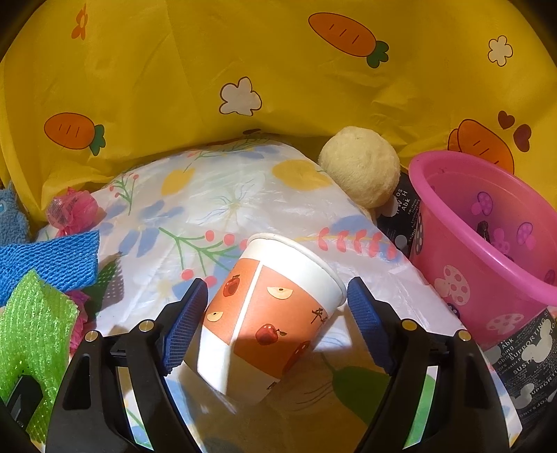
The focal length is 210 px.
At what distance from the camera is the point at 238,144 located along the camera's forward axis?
13.43 inches

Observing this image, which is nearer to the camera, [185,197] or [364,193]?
[185,197]

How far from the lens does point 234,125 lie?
1.020ft

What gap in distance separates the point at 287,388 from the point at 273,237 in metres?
0.096

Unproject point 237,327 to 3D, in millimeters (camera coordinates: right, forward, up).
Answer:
(-17, 88, -44)

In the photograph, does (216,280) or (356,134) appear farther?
(356,134)

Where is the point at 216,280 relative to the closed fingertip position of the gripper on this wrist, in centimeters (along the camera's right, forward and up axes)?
(-5.3, 4.5, -0.8)

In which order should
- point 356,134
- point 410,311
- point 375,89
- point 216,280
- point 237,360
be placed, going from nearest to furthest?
1. point 237,360
2. point 410,311
3. point 216,280
4. point 356,134
5. point 375,89

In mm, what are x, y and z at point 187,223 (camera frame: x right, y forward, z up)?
(-101, 228, 5)

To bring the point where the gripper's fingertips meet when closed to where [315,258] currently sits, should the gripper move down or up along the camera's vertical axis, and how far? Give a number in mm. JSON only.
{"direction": "up", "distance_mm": 22}

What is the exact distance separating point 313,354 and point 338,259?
8.4 cm

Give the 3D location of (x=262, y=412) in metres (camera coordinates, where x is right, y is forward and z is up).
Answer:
(-0.009, 0.096, -0.113)

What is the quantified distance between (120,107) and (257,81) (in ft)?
0.735

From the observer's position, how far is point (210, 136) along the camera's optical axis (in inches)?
12.64

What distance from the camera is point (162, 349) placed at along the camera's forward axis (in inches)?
2.41

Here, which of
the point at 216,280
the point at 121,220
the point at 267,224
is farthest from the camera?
the point at 121,220

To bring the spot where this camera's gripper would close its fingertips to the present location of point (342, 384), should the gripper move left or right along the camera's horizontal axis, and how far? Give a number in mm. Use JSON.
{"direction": "right", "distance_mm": 40}

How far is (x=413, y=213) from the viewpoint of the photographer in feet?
1.212

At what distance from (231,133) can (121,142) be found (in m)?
0.209

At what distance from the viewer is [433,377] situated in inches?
3.56

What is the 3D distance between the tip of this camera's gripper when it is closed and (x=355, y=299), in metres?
0.048

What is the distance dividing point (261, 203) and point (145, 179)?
226mm

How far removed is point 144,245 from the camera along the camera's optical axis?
0.214 m

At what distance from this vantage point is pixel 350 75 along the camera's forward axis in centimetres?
32.5

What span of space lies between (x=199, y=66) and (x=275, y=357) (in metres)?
0.314

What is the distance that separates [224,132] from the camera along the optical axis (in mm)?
319

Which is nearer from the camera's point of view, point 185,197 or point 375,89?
point 185,197
